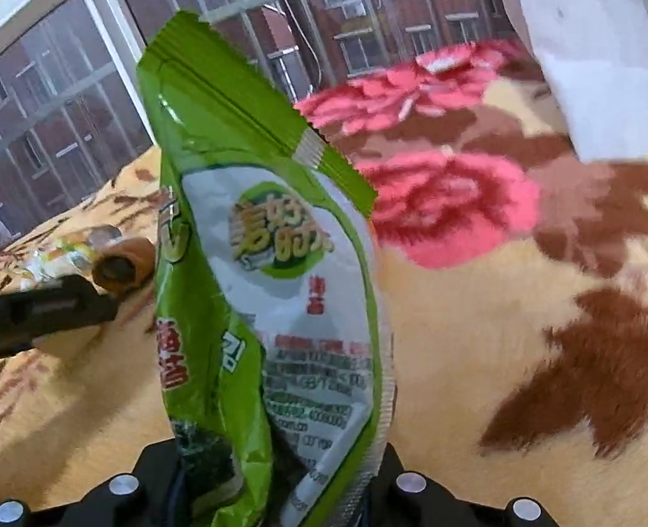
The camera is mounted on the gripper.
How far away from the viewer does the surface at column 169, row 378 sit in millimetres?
72
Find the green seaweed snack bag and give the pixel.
column 266, row 281
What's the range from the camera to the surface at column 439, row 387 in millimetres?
144
